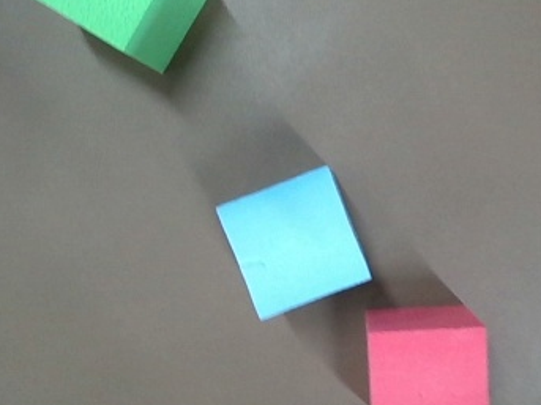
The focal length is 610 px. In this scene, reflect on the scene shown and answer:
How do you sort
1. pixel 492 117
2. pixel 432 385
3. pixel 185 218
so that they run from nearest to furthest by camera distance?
1. pixel 432 385
2. pixel 492 117
3. pixel 185 218

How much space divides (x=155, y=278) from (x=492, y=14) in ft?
0.823

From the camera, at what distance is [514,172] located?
1.130 ft

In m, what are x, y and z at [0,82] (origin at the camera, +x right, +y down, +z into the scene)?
(-0.156, -0.069, 0.383)

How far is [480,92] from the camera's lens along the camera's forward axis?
0.346 meters

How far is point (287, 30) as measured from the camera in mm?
360

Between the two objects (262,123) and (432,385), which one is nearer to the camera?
(432,385)

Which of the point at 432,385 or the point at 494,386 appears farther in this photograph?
the point at 494,386

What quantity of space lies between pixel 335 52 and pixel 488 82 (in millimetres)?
90

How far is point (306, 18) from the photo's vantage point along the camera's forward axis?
1.176 feet

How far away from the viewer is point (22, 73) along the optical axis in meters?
0.381

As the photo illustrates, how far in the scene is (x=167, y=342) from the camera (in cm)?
37.5

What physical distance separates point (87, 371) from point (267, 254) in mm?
153

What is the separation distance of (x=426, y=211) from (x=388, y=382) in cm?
10.5

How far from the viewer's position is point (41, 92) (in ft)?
1.248

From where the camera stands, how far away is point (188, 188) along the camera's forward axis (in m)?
0.370

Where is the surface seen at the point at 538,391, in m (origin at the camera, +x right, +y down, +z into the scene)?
(0.161, 0.114, 0.346)

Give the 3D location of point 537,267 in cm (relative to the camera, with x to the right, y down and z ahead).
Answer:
(15.8, 3.8, 34.4)

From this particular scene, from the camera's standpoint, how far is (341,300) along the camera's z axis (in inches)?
14.18

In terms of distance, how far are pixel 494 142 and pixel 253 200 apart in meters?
0.148

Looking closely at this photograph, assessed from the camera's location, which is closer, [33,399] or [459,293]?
[459,293]

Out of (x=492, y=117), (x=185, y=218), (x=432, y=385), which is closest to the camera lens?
(x=432, y=385)
